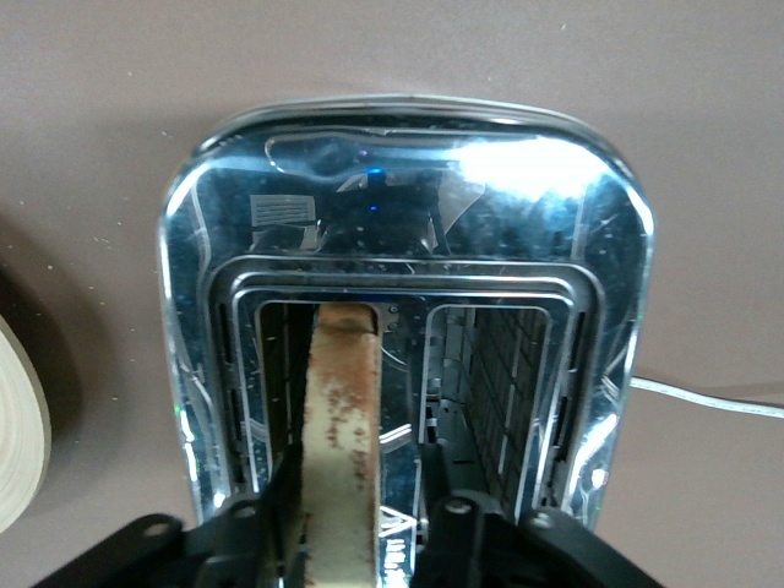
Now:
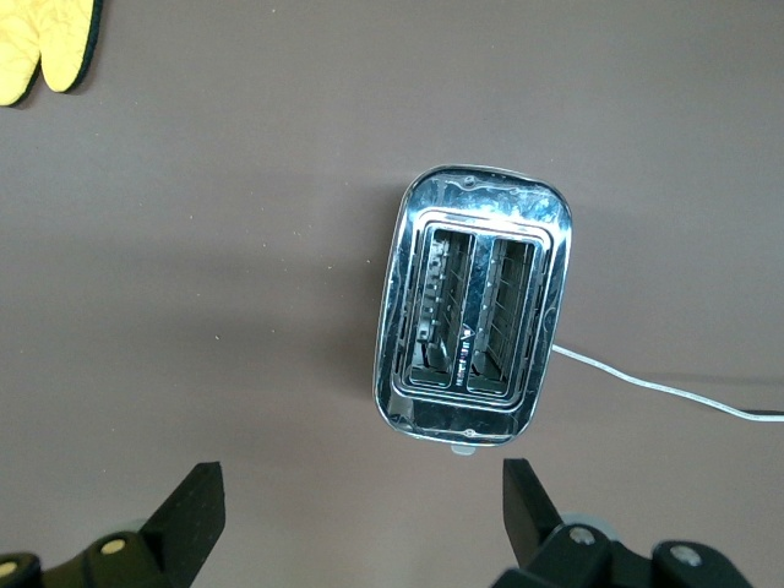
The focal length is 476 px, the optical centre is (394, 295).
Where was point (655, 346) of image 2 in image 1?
[752, 344]
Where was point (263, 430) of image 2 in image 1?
hidden
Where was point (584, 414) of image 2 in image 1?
[631, 455]
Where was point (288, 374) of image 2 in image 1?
[159, 456]
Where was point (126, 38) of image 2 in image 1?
out of view
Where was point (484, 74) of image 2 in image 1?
out of view
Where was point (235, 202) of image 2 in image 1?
out of view
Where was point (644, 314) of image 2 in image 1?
[736, 297]
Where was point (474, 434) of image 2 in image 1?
out of view
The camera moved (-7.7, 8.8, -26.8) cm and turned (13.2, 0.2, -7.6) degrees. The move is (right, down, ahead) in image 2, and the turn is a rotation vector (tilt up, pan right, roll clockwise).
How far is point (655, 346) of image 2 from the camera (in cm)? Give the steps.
Same point in image 1: (752, 344)
Lens distortion: small
With the camera's turn undone = (752, 344) rotated by (-13.2, -0.2, 7.6) degrees = (755, 510)
Parallax in y = 510 - 346 = 164 px
Pixels from centre = 510 - 295 = 215 px
Depth = (focal length · move down - pixels from centre · move ahead) / parallax = (476 · 8.8 - 215 · (-26.8)) / 164 = (4188.8 - (-5762)) / 164 = 9950.8 / 164 = 60.7 cm
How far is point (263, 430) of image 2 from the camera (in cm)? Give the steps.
Same point in image 1: hidden, so can't triangulate
Depth by eye ≈ 62.8 cm
